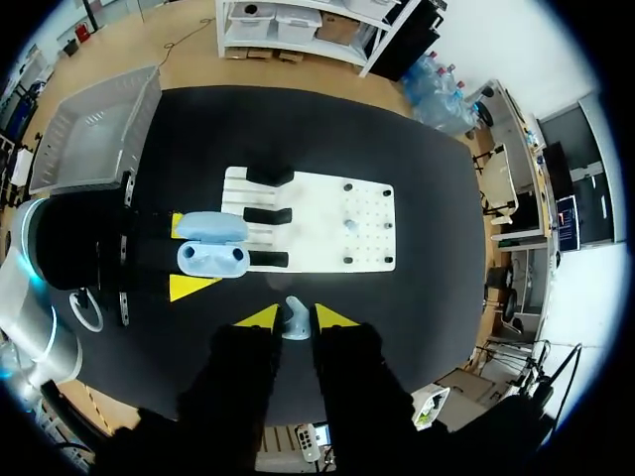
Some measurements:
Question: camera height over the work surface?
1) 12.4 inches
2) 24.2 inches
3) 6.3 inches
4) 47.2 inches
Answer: 1)

